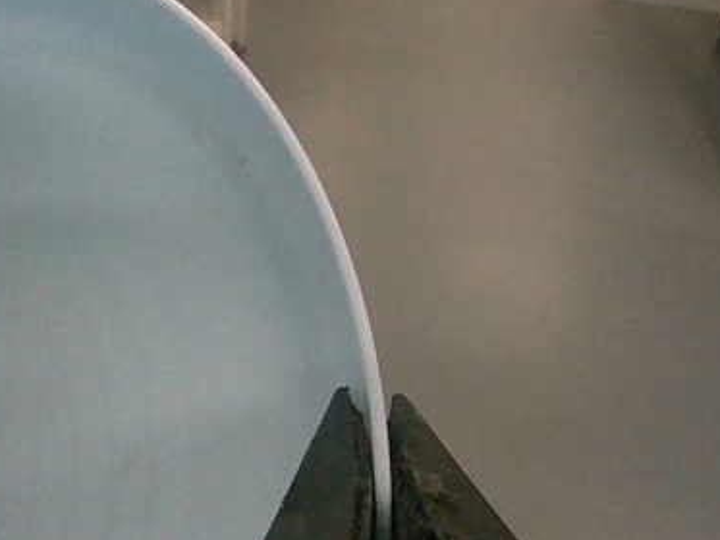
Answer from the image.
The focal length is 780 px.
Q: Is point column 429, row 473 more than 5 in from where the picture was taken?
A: No.
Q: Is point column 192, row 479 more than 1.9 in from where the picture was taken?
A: Yes.
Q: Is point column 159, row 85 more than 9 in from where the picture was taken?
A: No.
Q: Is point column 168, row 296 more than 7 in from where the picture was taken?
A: No.
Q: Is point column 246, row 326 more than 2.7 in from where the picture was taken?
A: Yes.
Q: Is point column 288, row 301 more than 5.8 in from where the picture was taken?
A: No.
